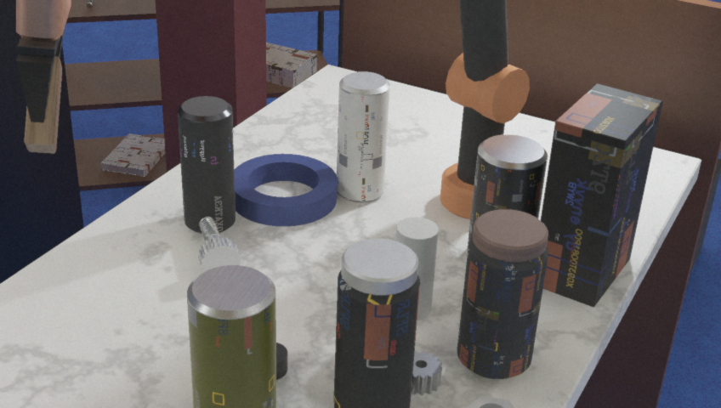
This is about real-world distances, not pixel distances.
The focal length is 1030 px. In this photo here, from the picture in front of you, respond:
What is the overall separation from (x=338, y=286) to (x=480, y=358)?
0.166 m

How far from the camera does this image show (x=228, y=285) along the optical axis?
77.1cm

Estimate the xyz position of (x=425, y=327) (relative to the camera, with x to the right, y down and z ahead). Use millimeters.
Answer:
(59, 112, 934)

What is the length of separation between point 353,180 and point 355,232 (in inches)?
2.55

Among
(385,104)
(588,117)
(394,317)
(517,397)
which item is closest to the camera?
(394,317)

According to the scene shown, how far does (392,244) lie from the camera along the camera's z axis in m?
0.779

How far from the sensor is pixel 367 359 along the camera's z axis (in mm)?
774

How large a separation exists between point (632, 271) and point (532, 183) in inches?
5.97

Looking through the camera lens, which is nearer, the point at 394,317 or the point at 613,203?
the point at 394,317

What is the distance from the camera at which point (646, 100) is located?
37.45 inches

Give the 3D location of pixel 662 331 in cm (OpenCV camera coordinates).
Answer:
(42.2, 17.7, 144.1)

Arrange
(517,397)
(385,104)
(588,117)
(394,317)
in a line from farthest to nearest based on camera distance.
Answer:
(385,104) → (588,117) → (517,397) → (394,317)

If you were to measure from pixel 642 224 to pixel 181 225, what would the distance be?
1.598 feet

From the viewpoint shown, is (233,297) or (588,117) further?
(588,117)

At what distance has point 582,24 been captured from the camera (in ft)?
4.261

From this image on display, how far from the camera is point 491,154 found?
96.6 cm

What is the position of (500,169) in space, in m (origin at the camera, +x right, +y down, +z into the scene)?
(0.130, -0.032, 0.956)

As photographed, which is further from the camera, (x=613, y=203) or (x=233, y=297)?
(x=613, y=203)

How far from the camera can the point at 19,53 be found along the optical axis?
638 millimetres

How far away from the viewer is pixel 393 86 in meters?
1.384

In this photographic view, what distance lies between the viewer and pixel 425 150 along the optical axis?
1.228 metres

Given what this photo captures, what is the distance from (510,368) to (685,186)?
430 millimetres

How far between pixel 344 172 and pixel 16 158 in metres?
1.266
